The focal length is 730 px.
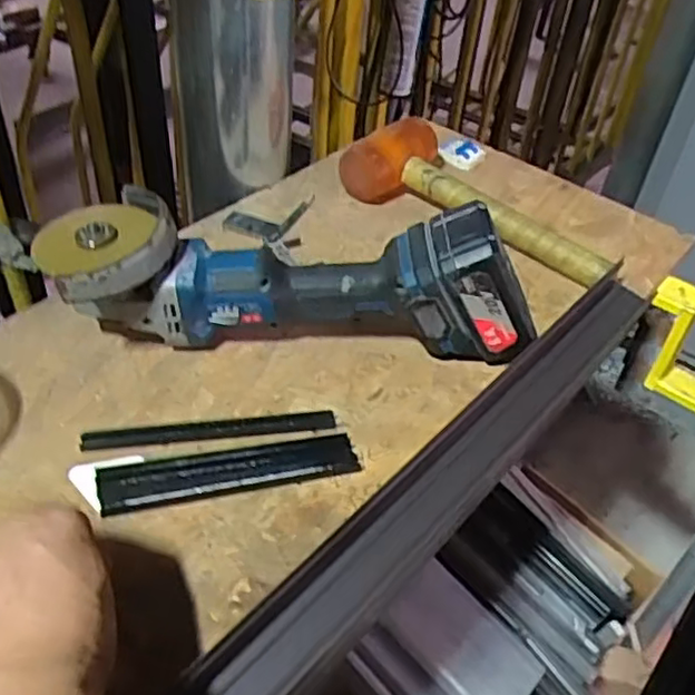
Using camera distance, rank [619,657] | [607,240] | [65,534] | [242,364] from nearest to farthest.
[65,534] < [242,364] < [607,240] < [619,657]

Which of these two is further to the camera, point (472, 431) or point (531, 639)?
point (531, 639)

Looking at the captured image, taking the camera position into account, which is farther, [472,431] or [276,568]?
[472,431]

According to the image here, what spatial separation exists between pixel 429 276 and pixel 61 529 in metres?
0.300

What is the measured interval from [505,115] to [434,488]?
2.338 meters

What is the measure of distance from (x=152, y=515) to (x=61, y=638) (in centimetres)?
17.5

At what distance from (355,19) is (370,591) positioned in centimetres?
98.7

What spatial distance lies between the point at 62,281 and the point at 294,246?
0.820 ft

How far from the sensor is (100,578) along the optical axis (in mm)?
337

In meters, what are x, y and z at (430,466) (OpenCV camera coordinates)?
(0.057, 0.081, 0.501)

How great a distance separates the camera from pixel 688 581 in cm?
86.8

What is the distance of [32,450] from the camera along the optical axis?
50.2 cm

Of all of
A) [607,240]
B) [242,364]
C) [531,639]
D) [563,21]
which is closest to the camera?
[242,364]

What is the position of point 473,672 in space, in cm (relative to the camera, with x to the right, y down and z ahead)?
(14.3, 36.6, 82.6)

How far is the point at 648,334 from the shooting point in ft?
2.418

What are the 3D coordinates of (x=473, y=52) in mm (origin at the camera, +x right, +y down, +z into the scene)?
(429, -1000, 2484)

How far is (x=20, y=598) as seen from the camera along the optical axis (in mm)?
313

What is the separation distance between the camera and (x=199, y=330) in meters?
0.564

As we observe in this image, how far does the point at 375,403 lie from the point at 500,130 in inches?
88.05

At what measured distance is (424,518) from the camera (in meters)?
0.492

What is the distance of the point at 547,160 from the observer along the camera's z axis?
8.440 ft

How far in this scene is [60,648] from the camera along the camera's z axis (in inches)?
11.57
